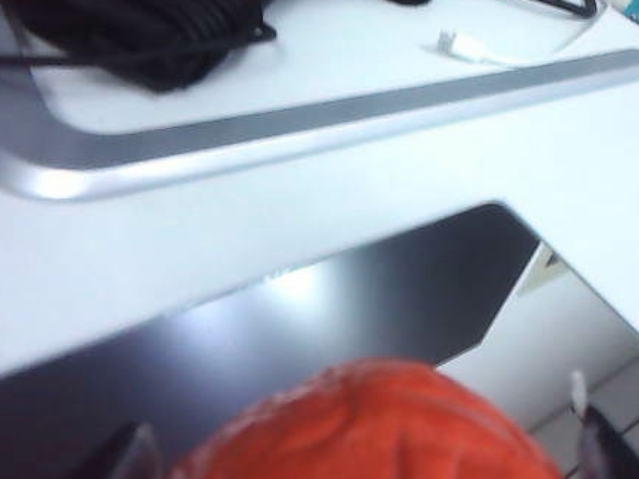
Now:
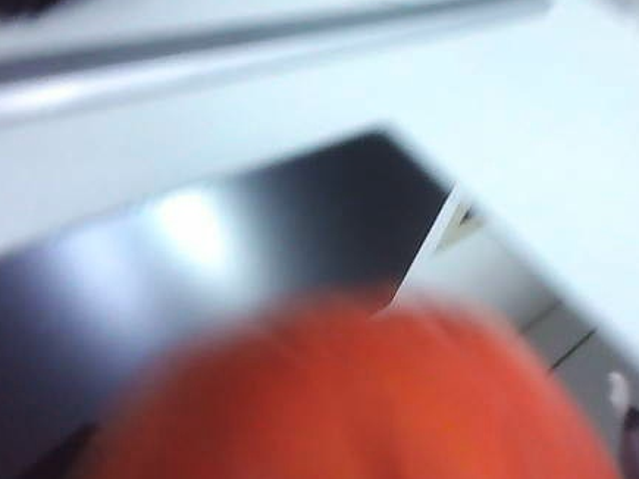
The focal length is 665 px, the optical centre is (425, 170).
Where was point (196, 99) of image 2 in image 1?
[321, 163]
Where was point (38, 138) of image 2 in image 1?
[190, 198]
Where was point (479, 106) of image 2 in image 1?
[581, 173]
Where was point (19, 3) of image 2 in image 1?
[173, 74]
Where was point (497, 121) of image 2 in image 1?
[599, 188]
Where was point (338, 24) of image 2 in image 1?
[447, 92]
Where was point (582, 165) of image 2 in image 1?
out of view
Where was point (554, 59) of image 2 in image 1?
out of view
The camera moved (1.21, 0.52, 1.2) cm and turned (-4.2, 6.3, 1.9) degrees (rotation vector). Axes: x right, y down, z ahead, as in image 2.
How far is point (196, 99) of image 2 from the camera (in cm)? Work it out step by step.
Match in image 1: (321, 163)
Lens distortion: small
Without the rotation = (321, 163) rotated by (4.2, -6.3, -1.9) degrees = (243, 118)
Shift in x = 243 - 196 = 47 px
Pixels from centre = 243 - 425 = -182 px
Depth = (focal length · move right - pixels from centre · move ahead) / shift = (665 · 1.21 - (-182) · 1.2) / 47 = (804.65 - (-218.4)) / 47 = 1023.05 / 47 = 21.8 cm
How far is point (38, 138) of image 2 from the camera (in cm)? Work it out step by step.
Match in image 1: (190, 198)
Lens distortion: small
Without the rotation = (190, 198) rotated by (4.2, -6.3, -1.9) degrees = (105, 159)
Shift in x = 105 - 38 = 67 px
Pixels from centre = 105 - 425 = -320 px
Depth = (focal length · move right - pixels from centre · move ahead) / shift = (665 · 1.21 - (-320) · 1.2) / 67 = (804.65 - (-384)) / 67 = 1188.65 / 67 = 17.7 cm
